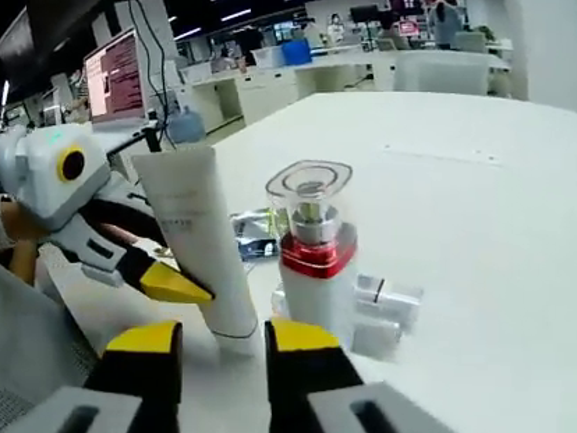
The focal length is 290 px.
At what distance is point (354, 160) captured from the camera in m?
0.542

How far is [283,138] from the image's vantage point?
2.370 feet

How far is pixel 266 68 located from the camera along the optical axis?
9.032 ft

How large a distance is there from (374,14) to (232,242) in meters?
5.464

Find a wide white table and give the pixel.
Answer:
[506,206]

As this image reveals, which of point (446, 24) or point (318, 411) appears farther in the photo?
point (446, 24)

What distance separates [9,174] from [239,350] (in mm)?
232

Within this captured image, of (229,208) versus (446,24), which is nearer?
(229,208)

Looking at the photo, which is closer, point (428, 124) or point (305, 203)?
point (305, 203)

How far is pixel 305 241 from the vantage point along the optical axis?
14.8cm

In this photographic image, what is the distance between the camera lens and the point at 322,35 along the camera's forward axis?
180.75 inches

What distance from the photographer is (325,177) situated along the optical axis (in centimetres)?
14.1

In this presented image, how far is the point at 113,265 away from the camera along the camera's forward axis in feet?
0.569

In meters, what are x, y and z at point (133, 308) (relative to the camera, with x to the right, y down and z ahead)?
(-0.176, 0.113, 0.297)

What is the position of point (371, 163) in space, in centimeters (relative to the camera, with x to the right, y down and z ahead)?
(15.5, -9.3, 51.9)

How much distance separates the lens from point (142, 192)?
21.8 cm

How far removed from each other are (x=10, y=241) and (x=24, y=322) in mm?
95

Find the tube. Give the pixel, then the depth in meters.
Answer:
(199,241), 0.169 meters

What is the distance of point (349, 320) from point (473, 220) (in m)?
0.261
